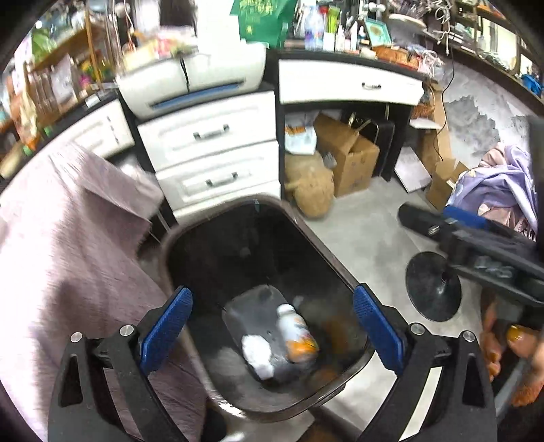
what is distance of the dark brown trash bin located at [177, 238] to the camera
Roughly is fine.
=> 12 inches
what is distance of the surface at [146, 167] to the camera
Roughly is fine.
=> 22 inches
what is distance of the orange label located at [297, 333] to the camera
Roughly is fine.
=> 14 inches
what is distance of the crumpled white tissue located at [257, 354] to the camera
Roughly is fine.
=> 17 inches
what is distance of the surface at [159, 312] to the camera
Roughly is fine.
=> 3 inches
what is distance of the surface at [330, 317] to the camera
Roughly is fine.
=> 12 inches
